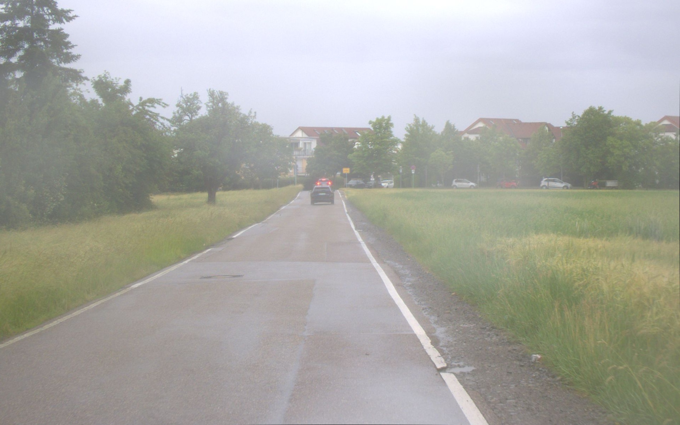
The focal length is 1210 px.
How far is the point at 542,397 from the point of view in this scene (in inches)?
350

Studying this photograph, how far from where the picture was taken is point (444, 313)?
1464cm

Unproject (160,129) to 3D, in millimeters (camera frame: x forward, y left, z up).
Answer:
(72003, 10542, 4643)

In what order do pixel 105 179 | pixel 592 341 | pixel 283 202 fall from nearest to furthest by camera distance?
pixel 592 341 < pixel 105 179 < pixel 283 202

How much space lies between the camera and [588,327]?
998cm

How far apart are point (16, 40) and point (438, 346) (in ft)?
165

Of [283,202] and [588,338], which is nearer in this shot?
[588,338]

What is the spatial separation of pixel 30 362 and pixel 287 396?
3359 mm

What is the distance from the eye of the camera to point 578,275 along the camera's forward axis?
11.9 metres

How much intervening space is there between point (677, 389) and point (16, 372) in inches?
229

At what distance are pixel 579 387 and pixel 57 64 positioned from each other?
5089 centimetres

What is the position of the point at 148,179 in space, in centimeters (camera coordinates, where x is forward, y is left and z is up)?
(7364, 1149, 171)

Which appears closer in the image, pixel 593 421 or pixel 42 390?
pixel 593 421

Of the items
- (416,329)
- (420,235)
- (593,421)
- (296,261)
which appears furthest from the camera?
(420,235)

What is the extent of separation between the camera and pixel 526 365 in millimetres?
10302

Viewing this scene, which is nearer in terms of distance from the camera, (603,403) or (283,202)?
(603,403)

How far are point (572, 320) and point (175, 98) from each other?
60.2 meters

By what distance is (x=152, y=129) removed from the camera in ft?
230

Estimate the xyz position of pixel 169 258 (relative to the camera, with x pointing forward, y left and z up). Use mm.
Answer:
(27389, 3787, -1132)

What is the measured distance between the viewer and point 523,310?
12900 mm

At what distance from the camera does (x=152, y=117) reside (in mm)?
71522

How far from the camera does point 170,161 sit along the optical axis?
73.3 meters

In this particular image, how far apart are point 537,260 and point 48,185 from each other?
41049 mm
